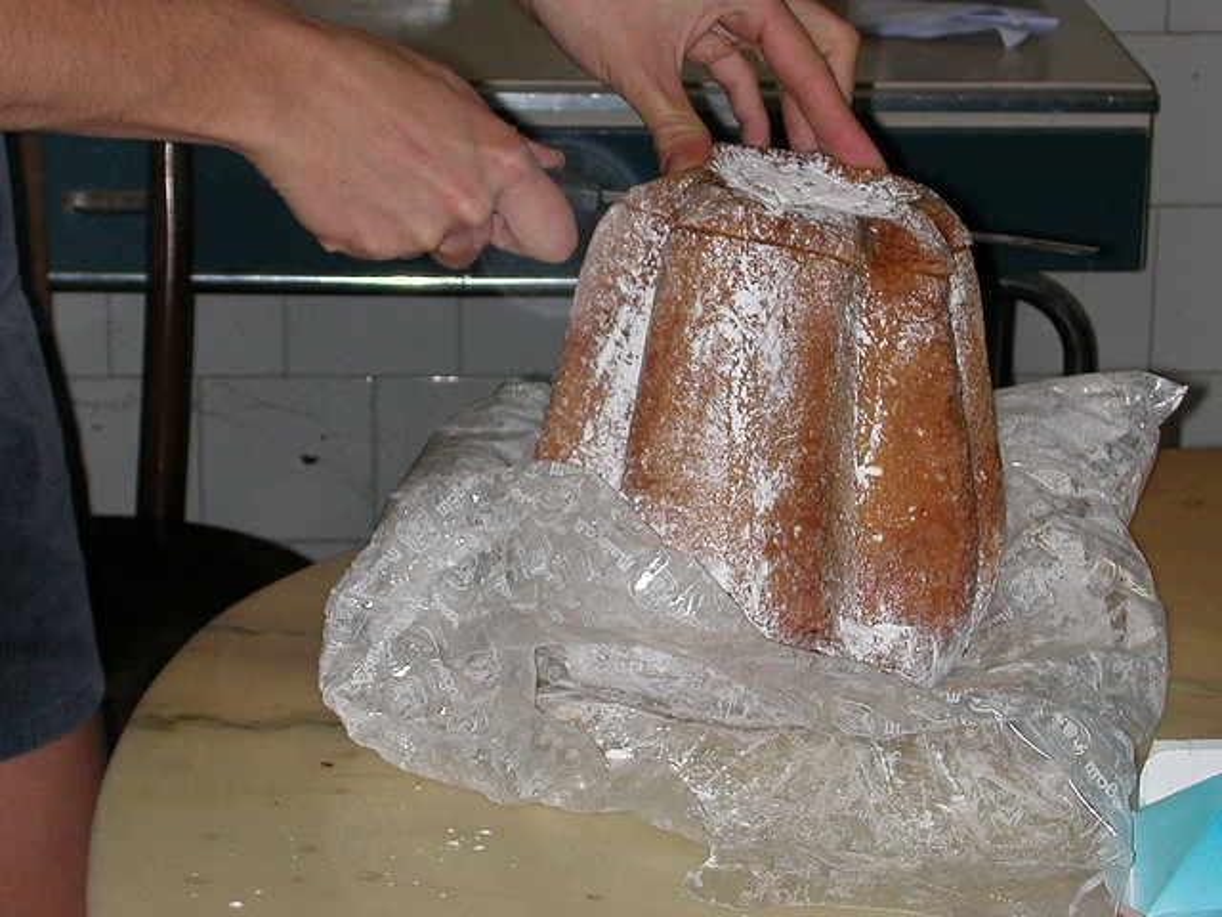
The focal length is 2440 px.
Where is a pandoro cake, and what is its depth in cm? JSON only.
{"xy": [797, 398], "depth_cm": 119.4}
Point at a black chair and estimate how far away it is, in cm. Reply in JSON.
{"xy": [153, 541], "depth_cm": 180.4}
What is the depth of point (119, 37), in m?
1.114
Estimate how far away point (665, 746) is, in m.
1.123
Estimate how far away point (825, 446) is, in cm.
119.9
